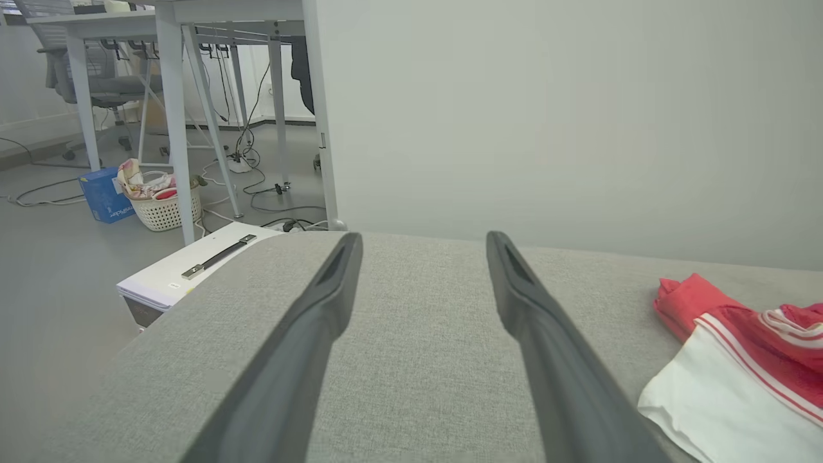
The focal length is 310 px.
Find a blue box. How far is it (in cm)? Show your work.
Position in the image: (110, 204)
Edge pixels: (97, 171), (116, 221)
Apparent size = sqrt((116 - 97)^2 + (221 - 171)^2) = 53 px
Real size: about 20.8 cm
Depth = focal length * real size / apparent size = 310 * 20.8 / 53 = 121.7 cm
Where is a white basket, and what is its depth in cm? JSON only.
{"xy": [158, 211], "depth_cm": 115.8}
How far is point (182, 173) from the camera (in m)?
0.936
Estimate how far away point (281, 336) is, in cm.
6.7
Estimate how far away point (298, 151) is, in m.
2.222
